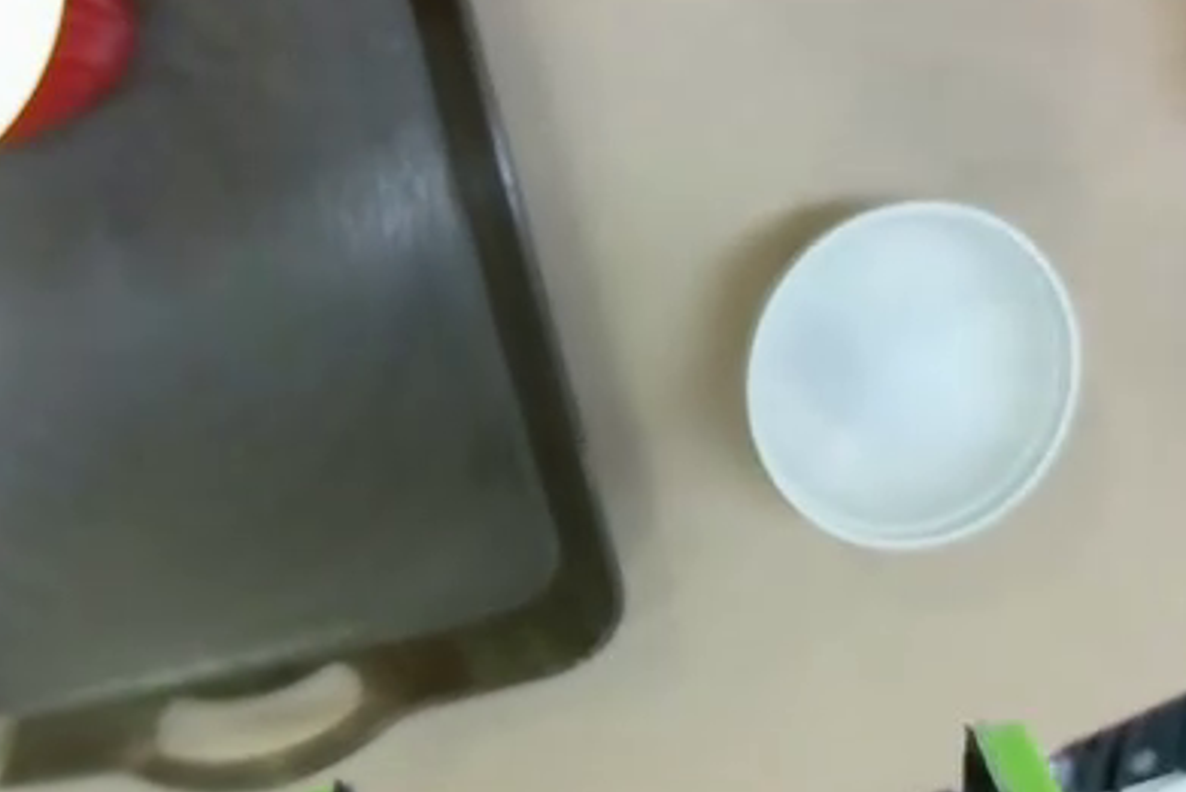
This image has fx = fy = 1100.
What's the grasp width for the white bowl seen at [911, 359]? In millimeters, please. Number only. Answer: 113
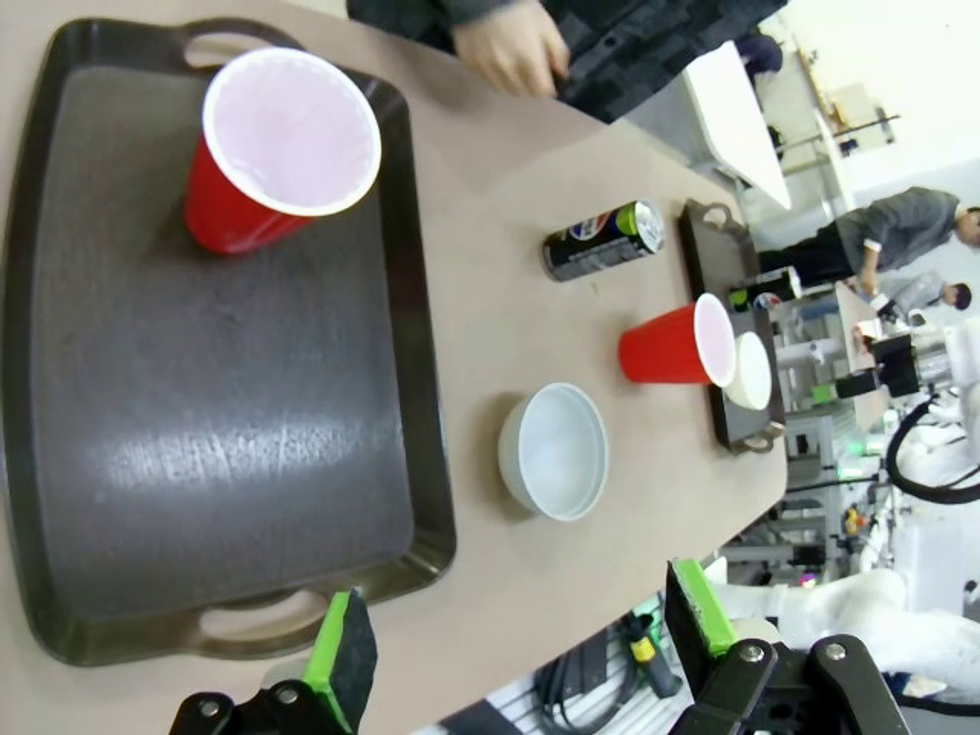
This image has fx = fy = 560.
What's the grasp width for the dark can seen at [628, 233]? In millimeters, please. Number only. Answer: 48
